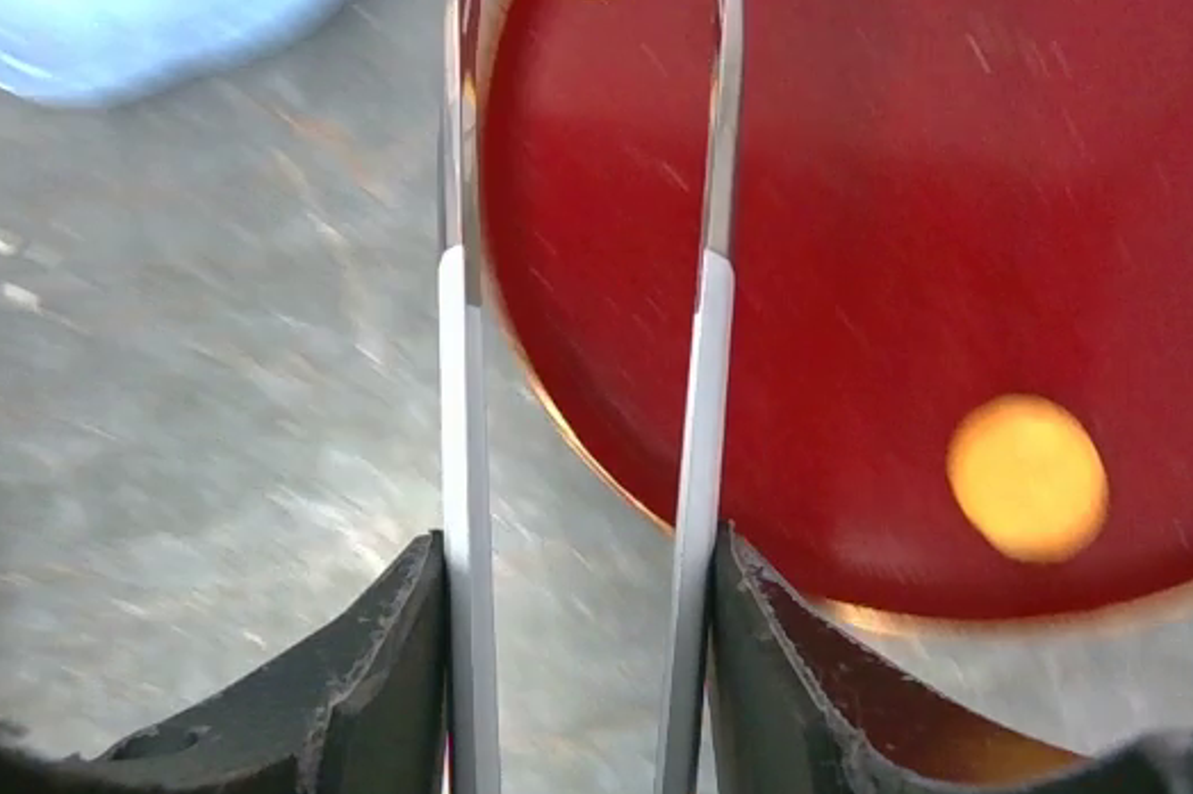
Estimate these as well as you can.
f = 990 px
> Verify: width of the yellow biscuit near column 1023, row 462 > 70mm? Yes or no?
no
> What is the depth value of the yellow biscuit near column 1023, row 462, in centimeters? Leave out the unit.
29.0
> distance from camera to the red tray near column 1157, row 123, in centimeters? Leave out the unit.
29.3
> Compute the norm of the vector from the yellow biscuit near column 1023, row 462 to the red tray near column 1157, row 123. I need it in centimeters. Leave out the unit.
11.0
